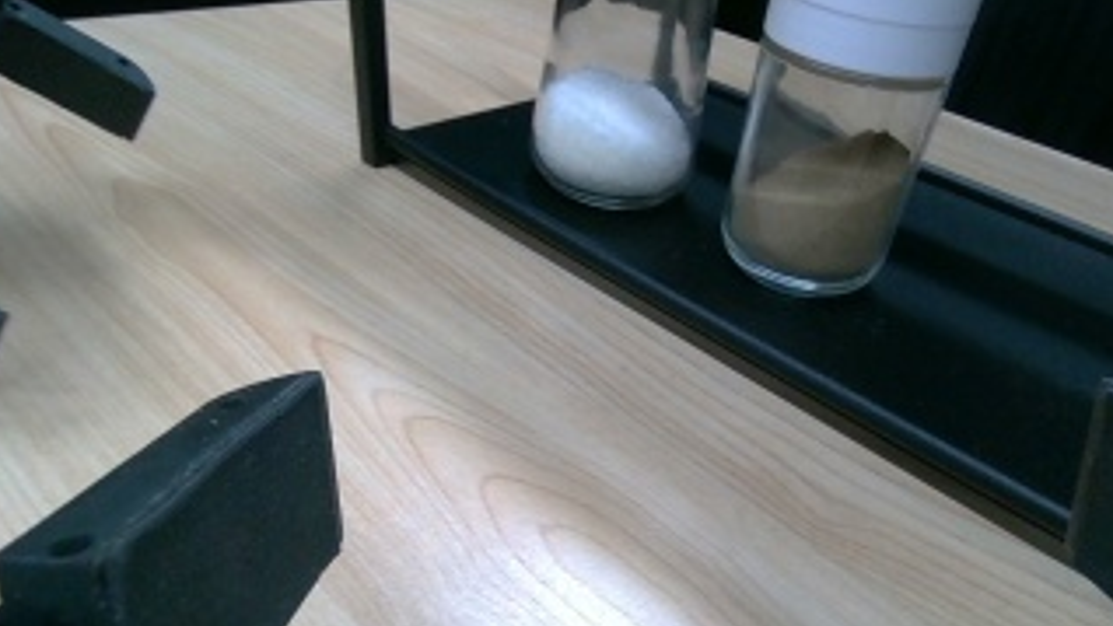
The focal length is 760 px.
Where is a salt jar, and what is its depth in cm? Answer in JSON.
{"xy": [614, 127], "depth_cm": 27.6}
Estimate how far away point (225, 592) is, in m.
0.07
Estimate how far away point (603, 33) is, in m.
0.26
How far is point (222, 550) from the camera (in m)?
0.07
